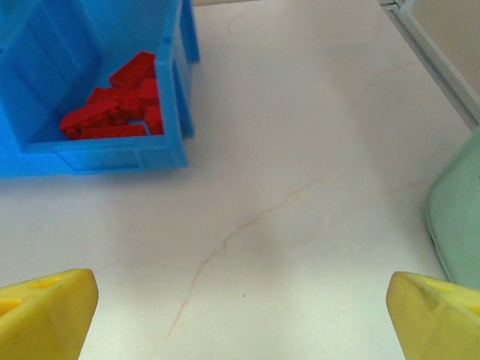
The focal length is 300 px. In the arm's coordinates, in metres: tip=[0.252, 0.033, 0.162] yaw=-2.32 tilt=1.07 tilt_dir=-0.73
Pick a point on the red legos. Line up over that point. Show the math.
Red legos: pixel (116, 105)
Going straight down, the gripper lands at: (250, 338)
Offset right in the picture ≈ -0.138 m
Offset up in the picture ≈ 0.216 m
Picture right, in the arm's axes = (cos(yaw), sin(yaw)) = (cos(-2.32), sin(-2.32)) = (-0.681, -0.732)
Picture up, in the arm's axes = (-sin(yaw), cos(yaw)) = (0.732, -0.681)
Move = offset right * picture right + offset up * picture up = -0.138 * (-0.681, -0.732) + 0.216 * (0.732, -0.681) = (0.252, -0.046) m
New position = tip + move = (0.252, 0.033) + (0.252, -0.046) = (0.504, -0.013) m
Distance to move = sqrt(0.252^2 + (-0.046)^2) = 0.256 m
Lined up to begin with (within 0.02 m)? 0.256 >= 0.02, so no
